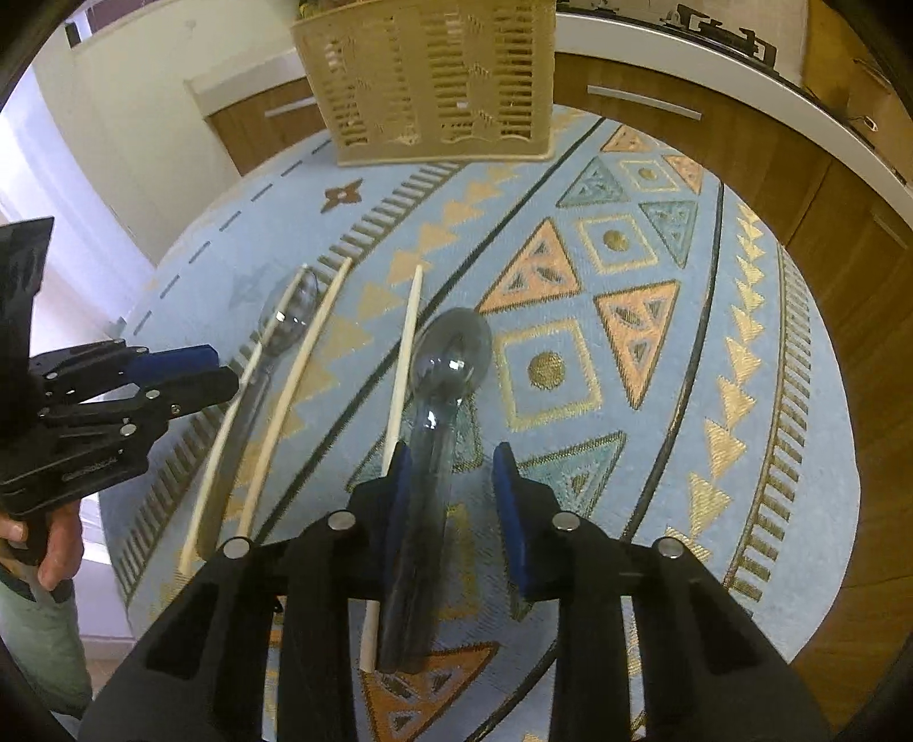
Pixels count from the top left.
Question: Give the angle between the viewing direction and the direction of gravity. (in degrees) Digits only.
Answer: 27

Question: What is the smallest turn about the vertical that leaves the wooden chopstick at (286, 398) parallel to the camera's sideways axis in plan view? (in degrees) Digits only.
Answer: 59

